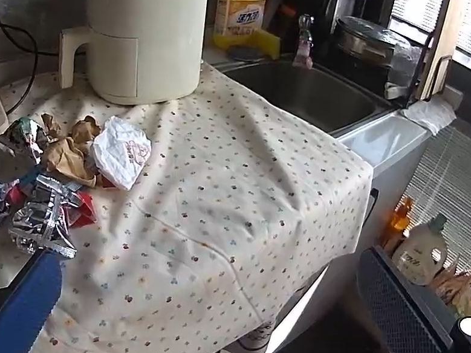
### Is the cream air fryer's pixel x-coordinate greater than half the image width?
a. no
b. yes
a.

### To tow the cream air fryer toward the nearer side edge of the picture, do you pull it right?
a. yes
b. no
b.

